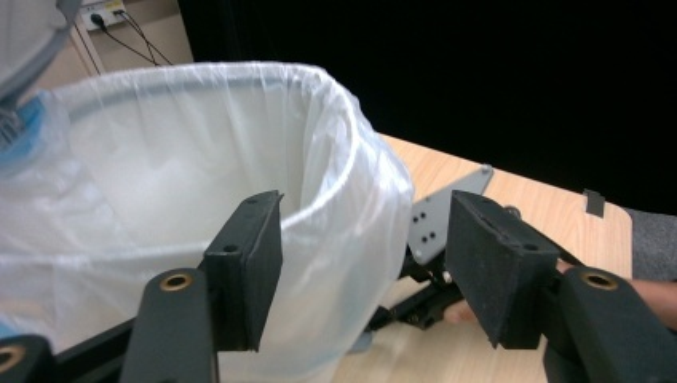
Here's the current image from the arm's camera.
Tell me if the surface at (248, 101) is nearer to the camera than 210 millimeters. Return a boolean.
False
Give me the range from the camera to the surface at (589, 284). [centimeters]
The depth is 6.2 centimeters.
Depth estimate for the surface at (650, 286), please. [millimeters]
Approximately 286 millimeters.
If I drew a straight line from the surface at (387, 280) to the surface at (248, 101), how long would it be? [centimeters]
Roughly 17.7 centimeters.
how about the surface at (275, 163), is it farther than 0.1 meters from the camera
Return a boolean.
True
